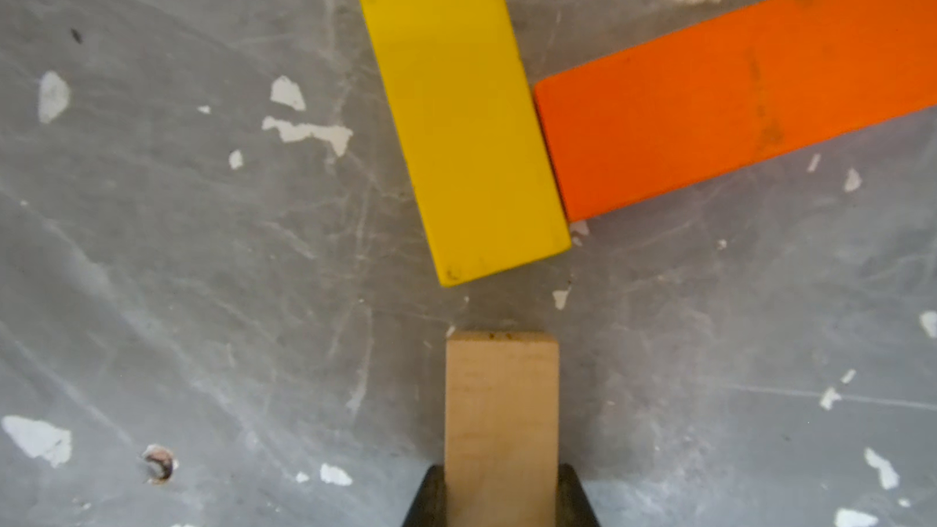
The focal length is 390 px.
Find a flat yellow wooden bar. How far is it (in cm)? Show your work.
Location: (461, 107)
Endpoints: (391, 110), (524, 72)
Apparent span = √((524 − 391)² + (110 − 72)²) = 138 px
Real span ≈ 2.9 cm
Depth = focal length × real span / apparent span = 390 × 2.9 / 138 = 8.2 cm
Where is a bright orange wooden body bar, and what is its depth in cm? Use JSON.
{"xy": [769, 82], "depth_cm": 7.8}
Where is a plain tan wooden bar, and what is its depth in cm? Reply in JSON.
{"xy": [501, 408], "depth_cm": 8.2}
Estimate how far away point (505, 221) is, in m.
0.083
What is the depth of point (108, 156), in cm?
10.4
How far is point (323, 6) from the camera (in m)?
0.098
